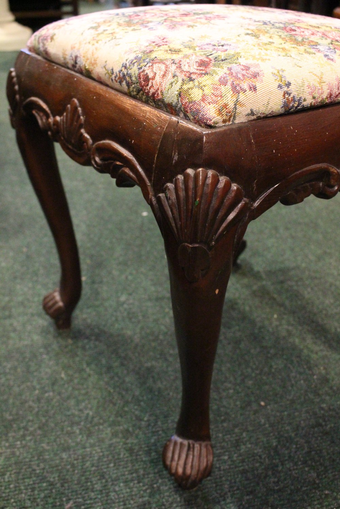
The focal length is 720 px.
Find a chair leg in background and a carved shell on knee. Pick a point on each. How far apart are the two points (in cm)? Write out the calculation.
Chair leg in background: pixel (55, 217), depth ≈ 103.9 cm
Carved shell on knee: pixel (200, 214), depth ≈ 66.9 cm
Offset in the image plane ≈ 19.6 cm
Depth offset = 103.9 - 66.9 = 37.0 cm
Total distance = sqrt(offset in the image plane^2 + depth offset^2) = sqrt(19.6^2 + 37.0^2) = 41.9 cm
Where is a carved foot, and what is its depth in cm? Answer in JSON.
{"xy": [187, 460], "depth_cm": 87.1}
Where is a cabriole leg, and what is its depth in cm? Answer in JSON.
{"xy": [199, 300], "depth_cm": 72.5}
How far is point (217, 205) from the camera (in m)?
0.668
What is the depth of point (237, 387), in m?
1.030
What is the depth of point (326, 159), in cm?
73.7
